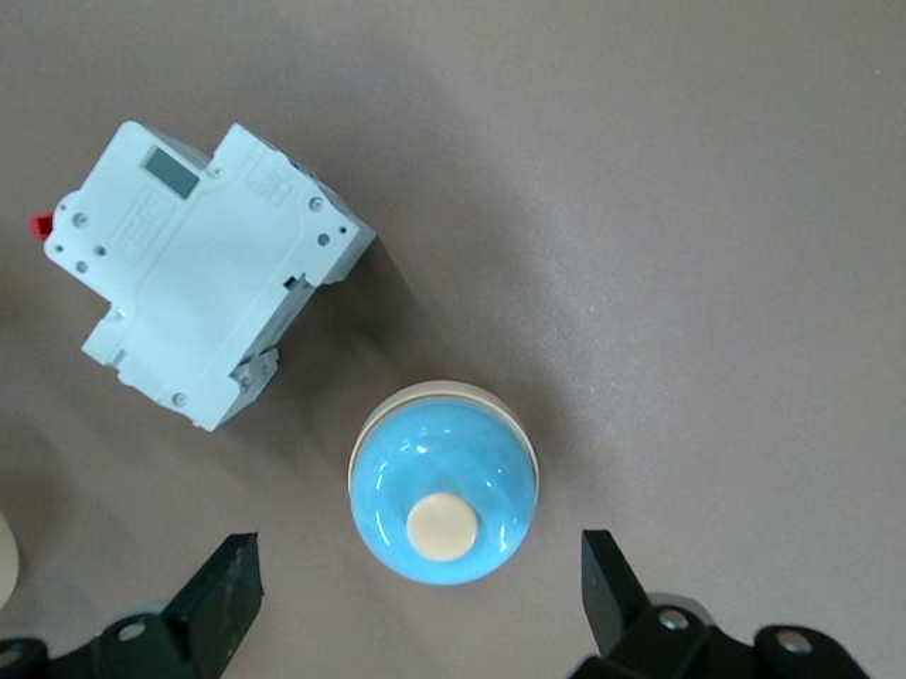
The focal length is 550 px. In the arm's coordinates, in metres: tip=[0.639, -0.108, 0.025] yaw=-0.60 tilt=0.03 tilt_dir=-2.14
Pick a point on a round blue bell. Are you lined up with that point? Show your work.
Round blue bell: at (443, 485)
Spot straight below the gripper: (420, 541)
Offset right in the image ≈ 0.007 m
Offset up in the image ≈ 0.020 m
Image right, in the arm's axes = (cos(yaw), sin(yaw)) = (cos(-0.60), sin(-0.60)) = (0.825, -0.565)
Image up, in the arm's axes = (-sin(yaw), cos(yaw)) = (0.565, 0.825)
Move = offset right * image right + offset up * image up = 0.007 * (0.825, -0.565) + 0.020 * (0.565, 0.825) = (0.017, 0.013) m
Goal = tip + move = (0.639, -0.108) + (0.017, 0.013) = (0.656, -0.095) m
Length of the move = sqrt(0.017^2 + 0.013^2) = 0.021 m
Lined up (within 0.02 m)? 0.021 >= 0.02, so no
